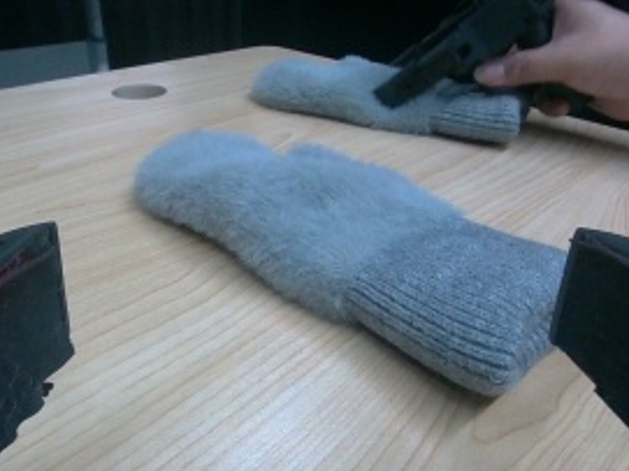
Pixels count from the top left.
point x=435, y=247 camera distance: 19.8 centimeters
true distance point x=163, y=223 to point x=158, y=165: 3.3 centimeters
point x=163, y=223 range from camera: 25.6 centimeters
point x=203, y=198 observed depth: 23.3 centimeters
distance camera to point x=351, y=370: 18.1 centimeters
